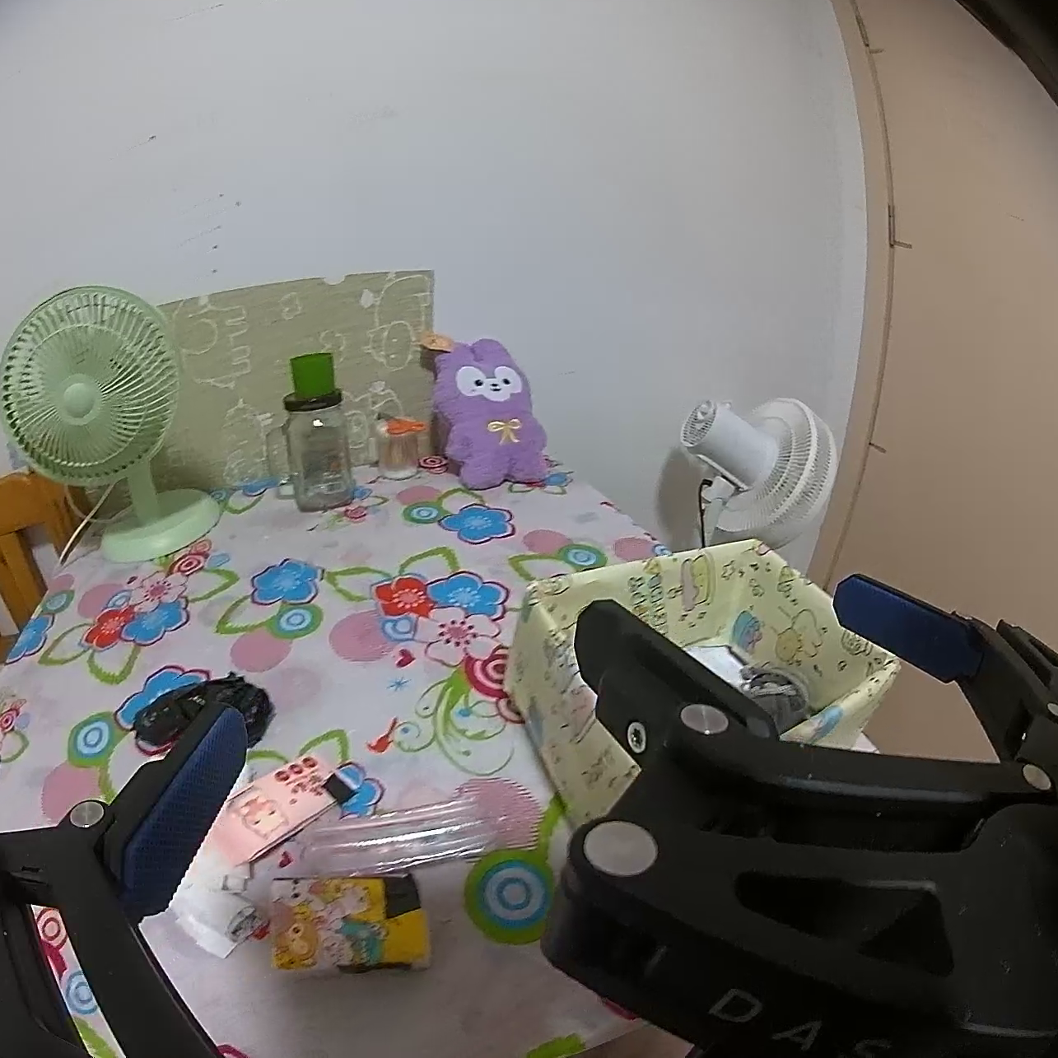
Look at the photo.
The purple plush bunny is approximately 4 in in width.
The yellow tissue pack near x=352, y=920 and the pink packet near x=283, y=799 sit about 3 in from each other.
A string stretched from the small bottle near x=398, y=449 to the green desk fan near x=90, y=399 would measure 16 in.
